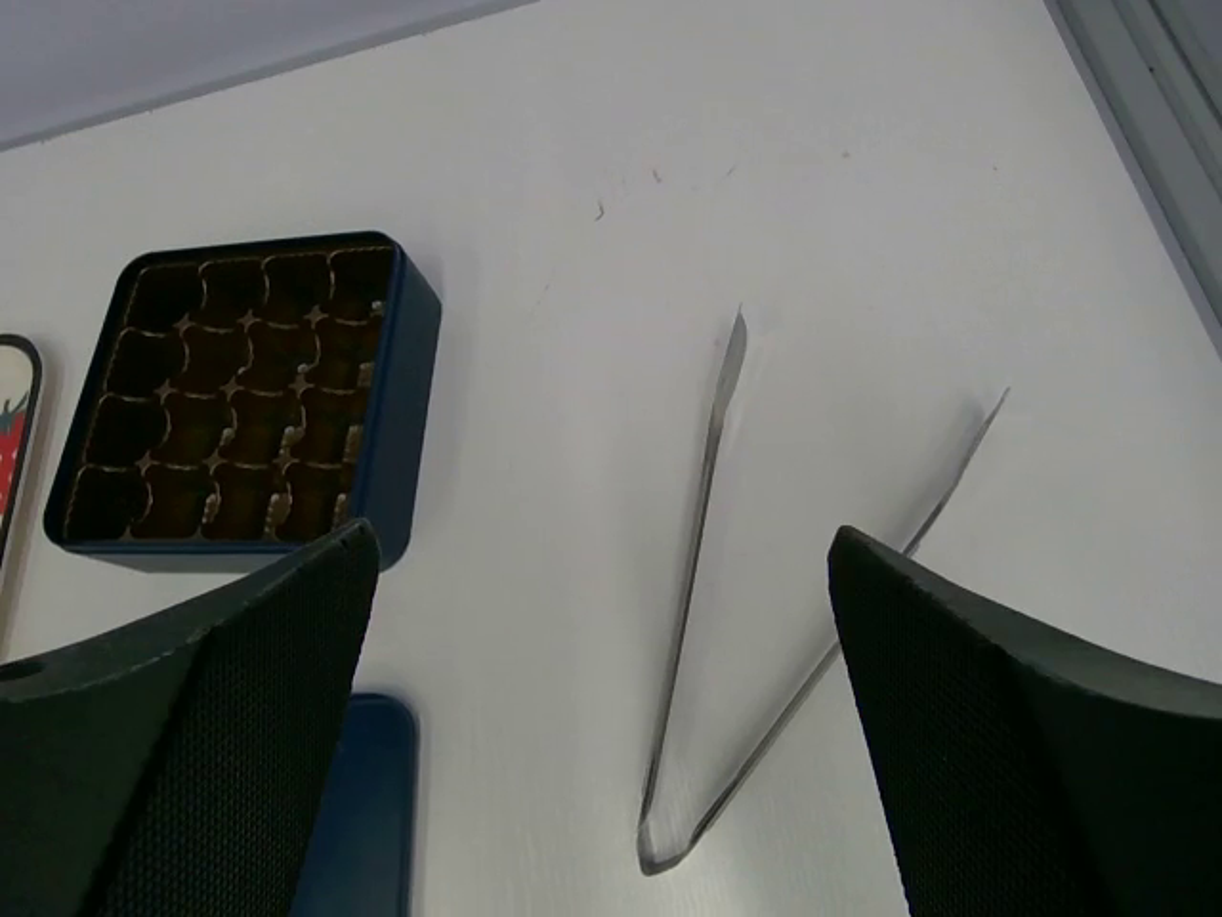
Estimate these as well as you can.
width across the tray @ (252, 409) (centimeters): 19.5
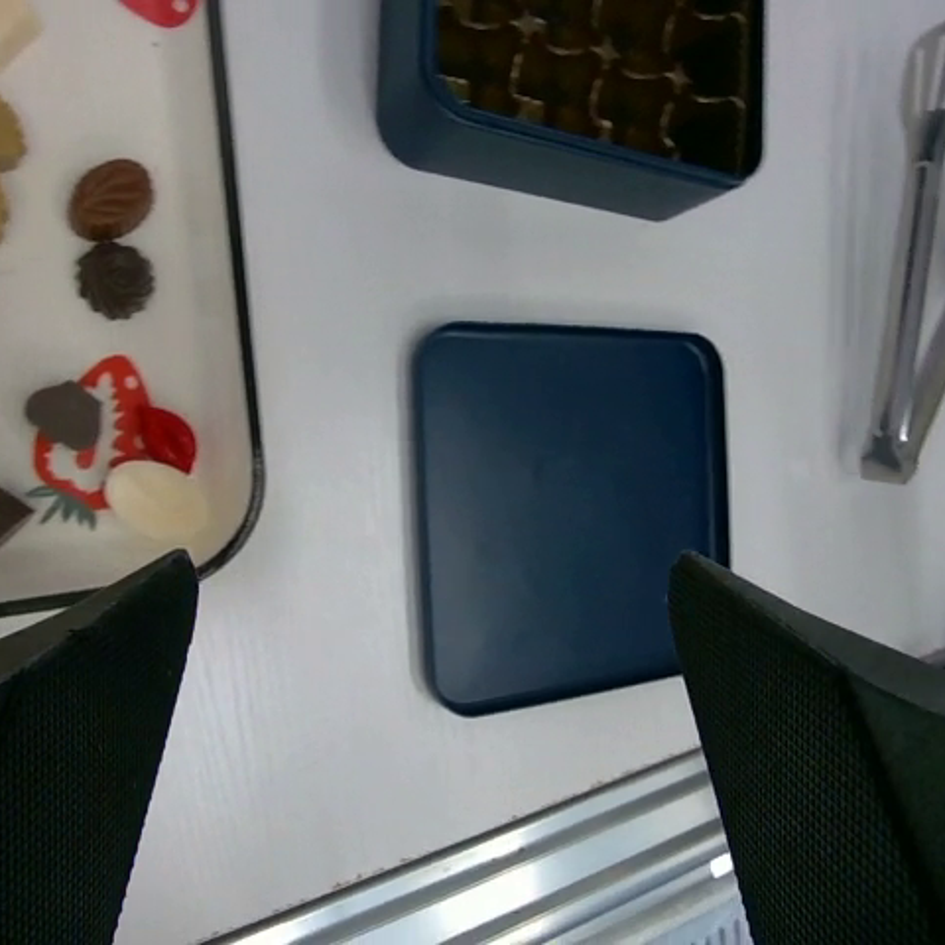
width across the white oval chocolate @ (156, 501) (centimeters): 2.6
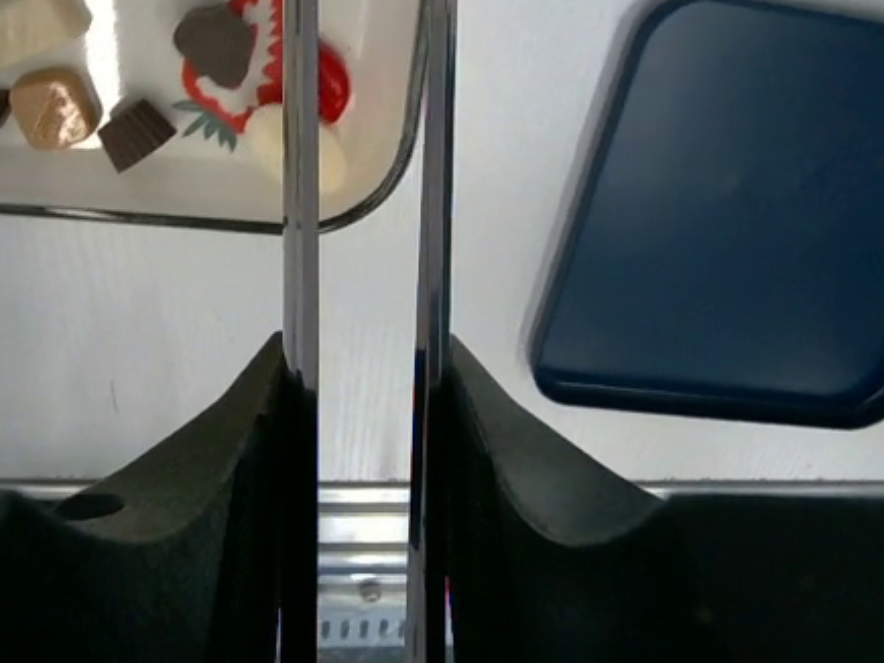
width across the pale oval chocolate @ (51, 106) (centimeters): 2.7
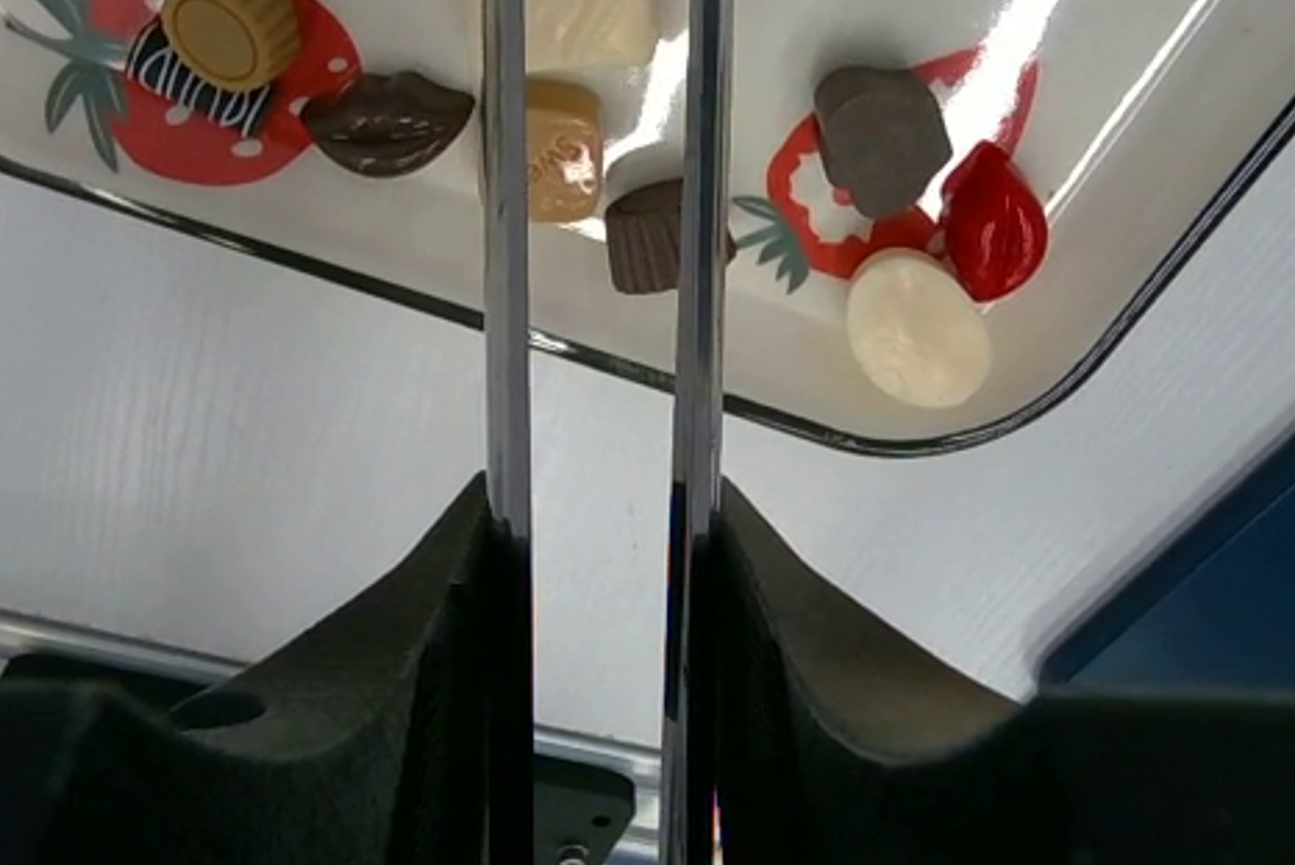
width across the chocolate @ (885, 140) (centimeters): 2.3
